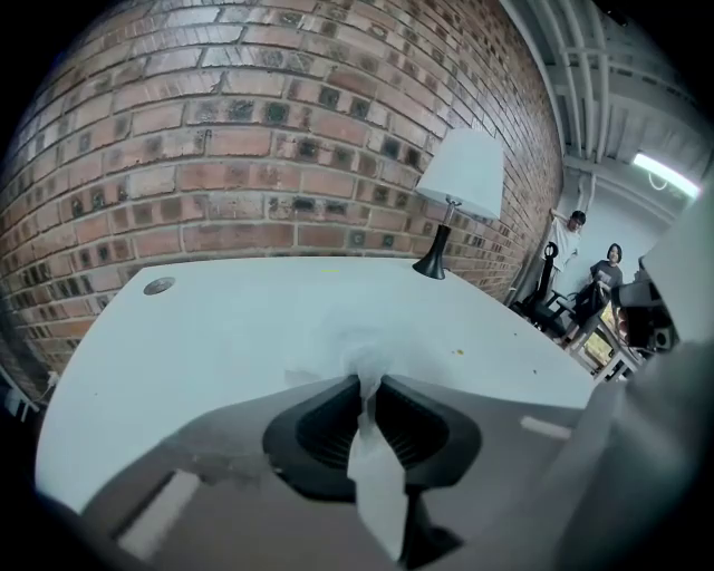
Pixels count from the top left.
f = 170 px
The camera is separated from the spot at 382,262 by 444 mm.
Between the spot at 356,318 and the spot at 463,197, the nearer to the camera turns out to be the spot at 356,318.
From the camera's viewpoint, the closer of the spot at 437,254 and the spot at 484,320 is the spot at 484,320.
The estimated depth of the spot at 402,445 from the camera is 74 mm.
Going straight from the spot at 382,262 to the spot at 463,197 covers 245 mm.
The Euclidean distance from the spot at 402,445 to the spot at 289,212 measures 391 mm.
